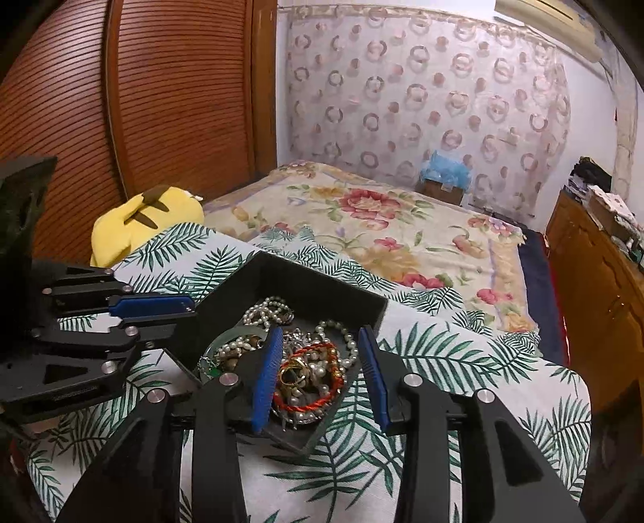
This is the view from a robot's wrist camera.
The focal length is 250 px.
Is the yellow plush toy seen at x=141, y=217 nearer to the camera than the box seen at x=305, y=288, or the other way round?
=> the box
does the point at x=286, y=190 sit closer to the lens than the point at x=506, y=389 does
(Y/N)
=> N
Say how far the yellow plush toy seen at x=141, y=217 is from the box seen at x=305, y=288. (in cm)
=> 60.7cm
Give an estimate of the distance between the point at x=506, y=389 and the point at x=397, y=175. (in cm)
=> 194.6cm
